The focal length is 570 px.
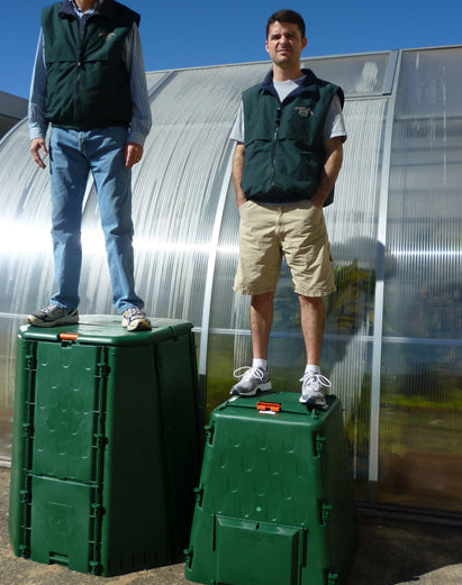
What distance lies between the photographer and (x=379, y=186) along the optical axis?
4280 mm

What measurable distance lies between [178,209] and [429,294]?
6.80 ft

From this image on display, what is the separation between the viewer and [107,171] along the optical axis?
3370 millimetres

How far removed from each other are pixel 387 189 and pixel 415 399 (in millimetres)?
1524

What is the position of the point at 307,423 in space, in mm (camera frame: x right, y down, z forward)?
(382, 659, 2886)

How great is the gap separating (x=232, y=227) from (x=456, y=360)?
1.89 metres

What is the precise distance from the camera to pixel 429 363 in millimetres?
3911

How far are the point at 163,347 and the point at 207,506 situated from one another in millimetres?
915

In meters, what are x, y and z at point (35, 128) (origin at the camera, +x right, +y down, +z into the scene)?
(-1.22, -1.02, 3.49)

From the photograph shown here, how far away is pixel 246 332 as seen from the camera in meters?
4.25

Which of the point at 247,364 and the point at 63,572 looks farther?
the point at 247,364

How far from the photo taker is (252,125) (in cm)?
330

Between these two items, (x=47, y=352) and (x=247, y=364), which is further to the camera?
(x=247, y=364)

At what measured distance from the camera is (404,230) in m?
4.08

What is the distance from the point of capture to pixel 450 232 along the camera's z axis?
4.00m

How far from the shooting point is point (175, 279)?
449 centimetres

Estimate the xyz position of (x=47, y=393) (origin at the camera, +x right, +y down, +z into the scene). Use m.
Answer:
(-1.04, 0.57, 3.22)

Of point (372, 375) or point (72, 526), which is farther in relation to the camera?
point (372, 375)

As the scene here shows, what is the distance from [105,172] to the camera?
3381 mm

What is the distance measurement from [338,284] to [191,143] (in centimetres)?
198

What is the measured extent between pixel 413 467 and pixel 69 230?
2.77m
